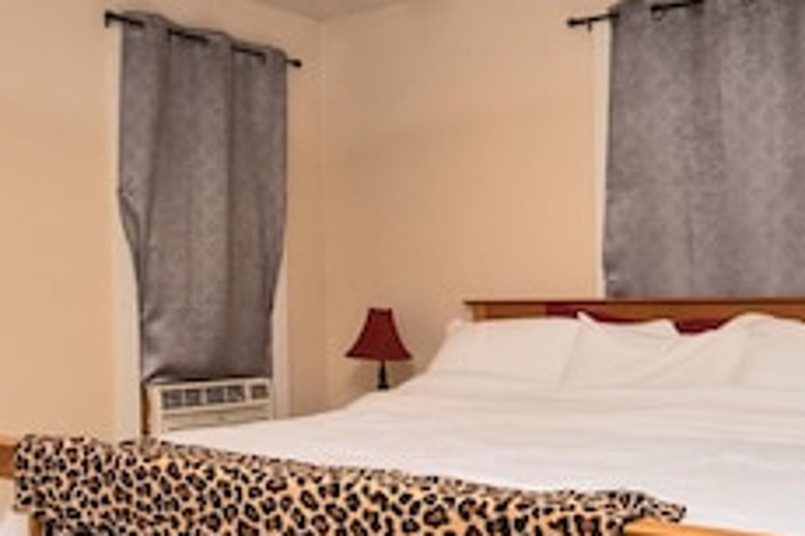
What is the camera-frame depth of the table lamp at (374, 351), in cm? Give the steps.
Edge pixels: (365, 313), (411, 361)
Physical size across the line of sight: about 26.3 cm
Apparent size = sqrt((411 - 365)^2 + (361 - 313)^2) = 66 px
Focal length: about 1070 px
Depth = focal length * physical size / apparent size = 1070 * 26.3 / 66 = 426.4 cm
